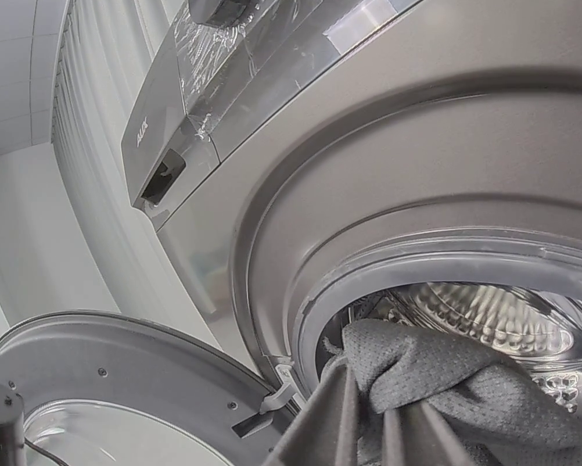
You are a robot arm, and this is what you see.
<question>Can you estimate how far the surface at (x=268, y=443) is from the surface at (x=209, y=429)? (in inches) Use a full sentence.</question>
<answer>A straight line from the surface at (x=209, y=429) to the surface at (x=268, y=443) would be 2.4 in long.</answer>
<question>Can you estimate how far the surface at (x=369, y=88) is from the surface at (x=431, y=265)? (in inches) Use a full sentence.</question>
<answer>A straight line from the surface at (x=431, y=265) to the surface at (x=369, y=88) would be 3.5 in long.</answer>
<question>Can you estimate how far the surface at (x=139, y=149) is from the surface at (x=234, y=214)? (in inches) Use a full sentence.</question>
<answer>A straight line from the surface at (x=234, y=214) to the surface at (x=139, y=149) would be 6.1 in long.</answer>
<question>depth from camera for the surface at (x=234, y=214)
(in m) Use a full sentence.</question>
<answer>Seen from the camera, the surface at (x=234, y=214) lies at a depth of 0.225 m.</answer>
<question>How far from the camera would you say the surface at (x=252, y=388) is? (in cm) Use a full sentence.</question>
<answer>The camera sees the surface at (x=252, y=388) at a depth of 30.1 cm.</answer>
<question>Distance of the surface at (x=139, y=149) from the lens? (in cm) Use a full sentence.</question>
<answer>The surface at (x=139, y=149) appears at a camera distance of 30.0 cm.</answer>
